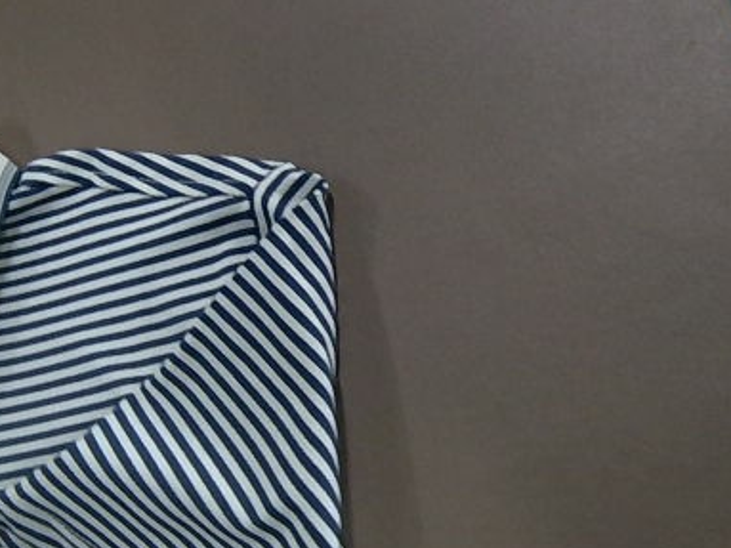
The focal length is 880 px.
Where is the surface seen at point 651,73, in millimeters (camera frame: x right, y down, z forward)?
(91, -64, 279)

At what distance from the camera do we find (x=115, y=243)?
0.341 metres

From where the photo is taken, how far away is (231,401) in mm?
304

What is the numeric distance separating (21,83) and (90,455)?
16.8cm

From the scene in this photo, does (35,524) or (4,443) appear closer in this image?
(35,524)

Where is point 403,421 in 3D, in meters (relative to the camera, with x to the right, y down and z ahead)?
(0.013, 0.048, 0.287)

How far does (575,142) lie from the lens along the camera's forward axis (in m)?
0.284

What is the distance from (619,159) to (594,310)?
0.049 meters

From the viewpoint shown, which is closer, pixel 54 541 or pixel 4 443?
pixel 54 541

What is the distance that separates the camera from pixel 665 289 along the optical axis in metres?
0.264

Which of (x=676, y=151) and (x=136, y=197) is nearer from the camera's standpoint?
(x=676, y=151)

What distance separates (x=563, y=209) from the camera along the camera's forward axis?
281 millimetres

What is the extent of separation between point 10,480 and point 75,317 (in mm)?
66

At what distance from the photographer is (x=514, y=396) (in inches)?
10.81

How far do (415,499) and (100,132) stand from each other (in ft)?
0.635

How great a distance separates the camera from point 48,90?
374mm

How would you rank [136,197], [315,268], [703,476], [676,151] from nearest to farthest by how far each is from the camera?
[703,476]
[676,151]
[315,268]
[136,197]

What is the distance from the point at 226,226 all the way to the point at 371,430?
0.298 feet

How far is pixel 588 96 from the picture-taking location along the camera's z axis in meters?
0.285

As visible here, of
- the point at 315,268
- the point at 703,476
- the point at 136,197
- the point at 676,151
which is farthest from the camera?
the point at 136,197

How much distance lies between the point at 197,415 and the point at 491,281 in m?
0.112

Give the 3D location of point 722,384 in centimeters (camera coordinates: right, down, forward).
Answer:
(10.4, 3.2, 25.2)

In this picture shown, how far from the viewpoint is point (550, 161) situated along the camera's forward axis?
0.937ft
